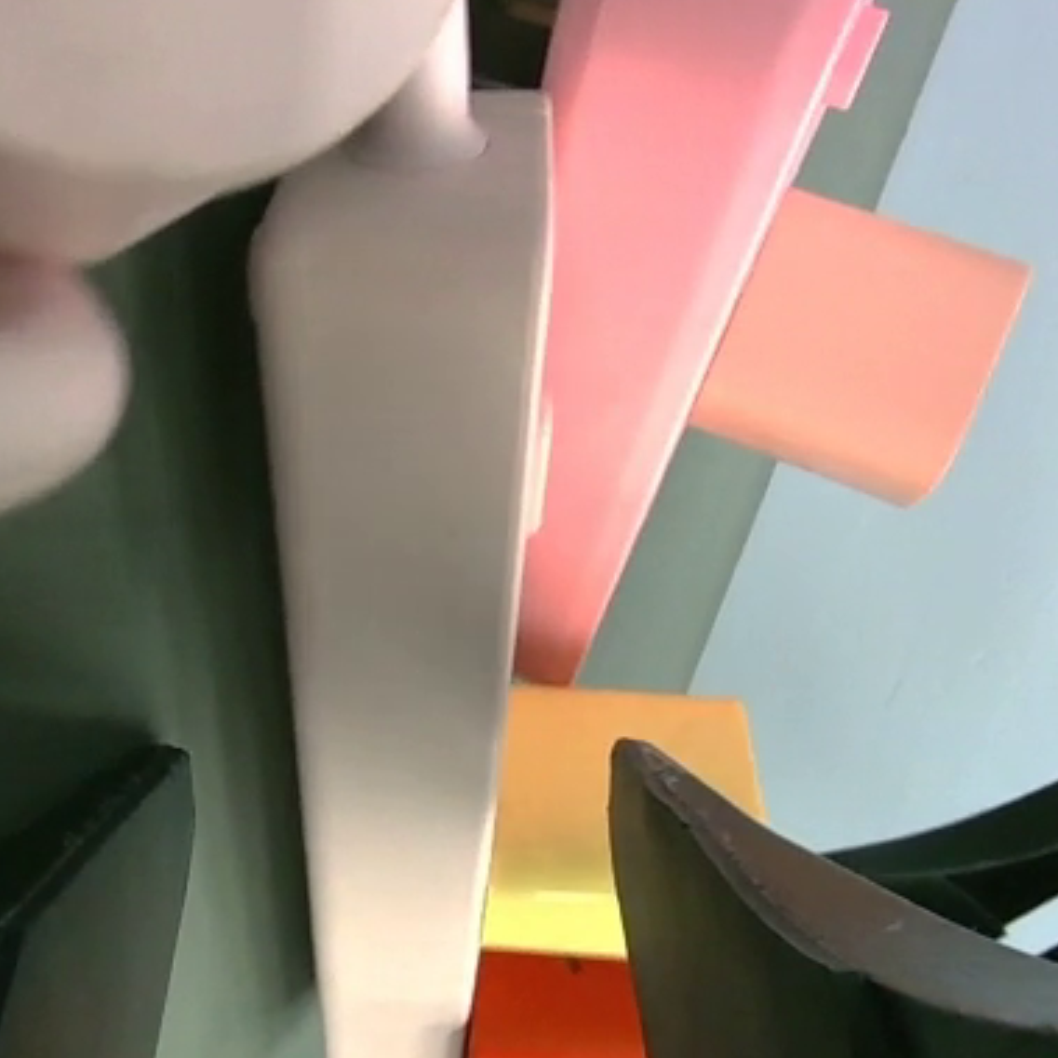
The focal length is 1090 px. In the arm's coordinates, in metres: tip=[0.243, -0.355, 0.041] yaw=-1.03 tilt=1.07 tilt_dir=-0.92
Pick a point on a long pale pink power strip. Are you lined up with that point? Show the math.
Long pale pink power strip: pixel (693, 68)
Going straight down, the gripper lands at: (395, 770)
Error right in the picture ≈ 0.043 m
Error up in the picture ≈ 0.080 m
Picture right, in the arm's axes = (cos(yaw), sin(yaw)) = (cos(-1.03), sin(-1.03)) = (0.515, -0.857)
Picture up, in the arm's axes = (-sin(yaw), cos(yaw)) = (0.857, 0.515)
Move = error right × picture right + error up × picture up = 0.043 × (0.515, -0.857) + 0.080 × (0.857, 0.515) = (0.091, 0.004) m
Target = tip + move = (0.243, -0.355) + (0.091, 0.004) = (0.334, -0.351) m
Distance to move = √(0.091² + 0.004²) = 0.091 m
Lined up (within 0.02 m)? 0.091 ≥ 0.02, so no
